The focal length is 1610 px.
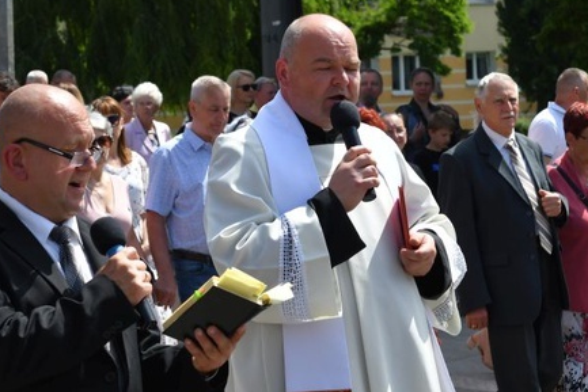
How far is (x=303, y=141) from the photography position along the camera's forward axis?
4999mm

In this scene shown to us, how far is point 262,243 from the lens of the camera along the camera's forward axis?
15.4 feet

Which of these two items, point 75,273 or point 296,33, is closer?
point 75,273

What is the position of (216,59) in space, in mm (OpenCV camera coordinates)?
(-1123, -1990, 23290)

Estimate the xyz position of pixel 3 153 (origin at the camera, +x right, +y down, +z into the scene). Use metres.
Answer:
(-0.66, -0.10, 3.66)

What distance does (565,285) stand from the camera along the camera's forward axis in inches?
303

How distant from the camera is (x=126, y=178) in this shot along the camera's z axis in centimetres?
950

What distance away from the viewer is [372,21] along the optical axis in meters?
40.3

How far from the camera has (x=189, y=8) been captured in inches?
923

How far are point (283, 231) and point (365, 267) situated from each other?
31 centimetres

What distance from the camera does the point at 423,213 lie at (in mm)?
5139

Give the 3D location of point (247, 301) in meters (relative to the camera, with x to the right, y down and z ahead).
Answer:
(-0.10, 0.24, 3.62)

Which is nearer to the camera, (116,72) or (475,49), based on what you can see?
(116,72)

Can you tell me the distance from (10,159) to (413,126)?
1031 cm

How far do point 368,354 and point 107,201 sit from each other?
3.98 metres

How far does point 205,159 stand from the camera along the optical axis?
29.2 feet

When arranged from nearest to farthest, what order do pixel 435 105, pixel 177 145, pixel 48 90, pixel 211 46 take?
pixel 48 90 < pixel 177 145 < pixel 435 105 < pixel 211 46

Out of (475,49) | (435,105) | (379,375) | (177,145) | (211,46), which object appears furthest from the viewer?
(475,49)

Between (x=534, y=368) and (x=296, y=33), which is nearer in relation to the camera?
(x=296, y=33)

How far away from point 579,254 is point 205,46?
15603 mm

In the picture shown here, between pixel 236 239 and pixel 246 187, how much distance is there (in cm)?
19

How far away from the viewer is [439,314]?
5.13 m

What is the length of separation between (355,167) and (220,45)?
19.1m
